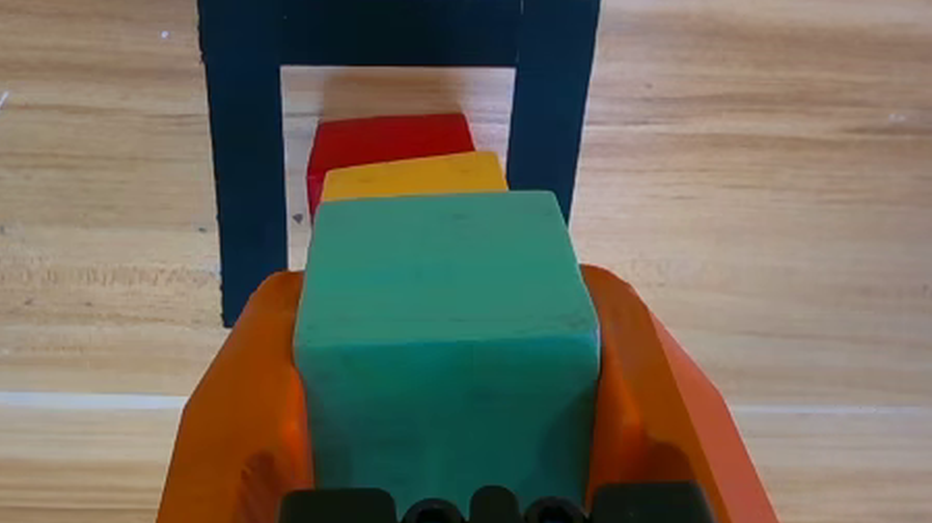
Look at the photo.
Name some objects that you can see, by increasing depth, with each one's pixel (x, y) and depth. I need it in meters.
- yellow block: [474, 171], 0.165 m
- red block: [353, 142], 0.210 m

